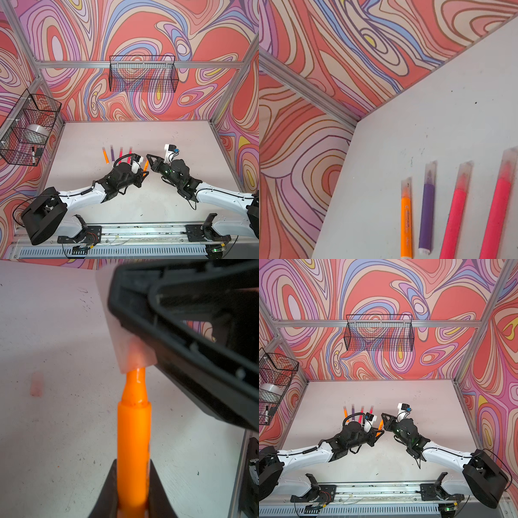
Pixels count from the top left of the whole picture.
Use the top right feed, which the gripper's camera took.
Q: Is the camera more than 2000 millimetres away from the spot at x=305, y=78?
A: No.
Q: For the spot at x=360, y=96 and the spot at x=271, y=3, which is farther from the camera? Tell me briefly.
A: The farther one is the spot at x=360, y=96.
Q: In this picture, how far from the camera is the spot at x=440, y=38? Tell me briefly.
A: I'd say 592 millimetres.
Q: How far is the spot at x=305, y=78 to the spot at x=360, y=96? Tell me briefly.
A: 167 millimetres
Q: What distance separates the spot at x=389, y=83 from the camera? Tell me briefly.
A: Approximately 732 millimetres.
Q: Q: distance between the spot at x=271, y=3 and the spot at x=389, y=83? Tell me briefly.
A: Best guess: 323 millimetres.
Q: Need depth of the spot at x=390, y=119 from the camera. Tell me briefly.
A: Approximately 671 millimetres.
